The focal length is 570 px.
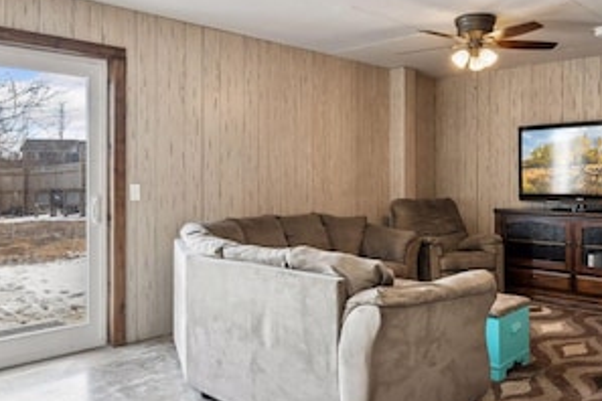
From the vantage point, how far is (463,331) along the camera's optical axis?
108 inches

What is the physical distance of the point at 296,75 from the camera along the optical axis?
5.58 metres

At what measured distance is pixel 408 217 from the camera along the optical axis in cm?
599

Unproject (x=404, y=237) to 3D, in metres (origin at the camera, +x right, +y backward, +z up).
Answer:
(1.02, -5.45, -0.36)

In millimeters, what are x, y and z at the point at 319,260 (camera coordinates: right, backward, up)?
(91, -2606, -270)

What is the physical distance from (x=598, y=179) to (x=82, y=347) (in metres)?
4.82

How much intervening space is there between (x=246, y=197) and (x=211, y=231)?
2.88 feet

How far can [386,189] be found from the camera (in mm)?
6609

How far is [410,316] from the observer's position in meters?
2.45

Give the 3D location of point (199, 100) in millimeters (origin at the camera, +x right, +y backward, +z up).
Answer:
(-840, -4809, 854)

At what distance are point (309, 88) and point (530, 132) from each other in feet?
7.85

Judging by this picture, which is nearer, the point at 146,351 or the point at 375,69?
the point at 146,351

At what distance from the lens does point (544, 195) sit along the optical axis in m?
5.78

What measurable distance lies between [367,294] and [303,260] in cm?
40

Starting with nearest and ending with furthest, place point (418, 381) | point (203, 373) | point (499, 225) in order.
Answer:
point (418, 381) → point (203, 373) → point (499, 225)

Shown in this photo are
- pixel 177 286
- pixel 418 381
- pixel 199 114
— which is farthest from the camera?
pixel 199 114

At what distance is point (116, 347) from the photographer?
433 centimetres

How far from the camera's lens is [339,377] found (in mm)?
2455

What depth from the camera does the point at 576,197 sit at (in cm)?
557

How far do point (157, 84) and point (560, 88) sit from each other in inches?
162

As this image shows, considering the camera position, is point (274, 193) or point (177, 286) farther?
point (274, 193)

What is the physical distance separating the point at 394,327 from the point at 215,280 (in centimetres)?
113
